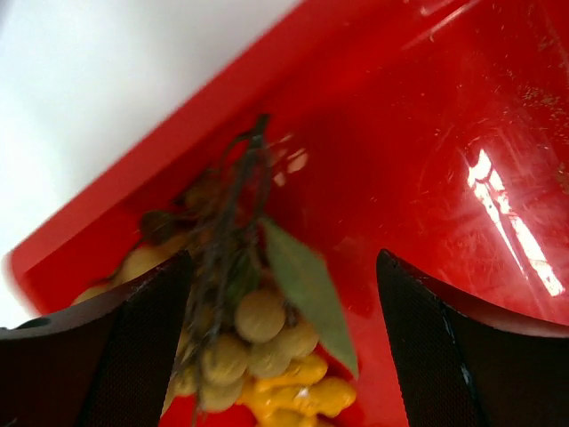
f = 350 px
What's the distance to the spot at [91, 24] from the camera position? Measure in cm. 20.2 centimetres
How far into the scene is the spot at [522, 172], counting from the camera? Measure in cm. 15.4 centimetres
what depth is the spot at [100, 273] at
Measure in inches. 7.8 inches
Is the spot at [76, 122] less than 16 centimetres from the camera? no
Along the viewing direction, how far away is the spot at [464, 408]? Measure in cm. 7.7 centimetres
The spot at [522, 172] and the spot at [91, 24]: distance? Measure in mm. 244 millimetres
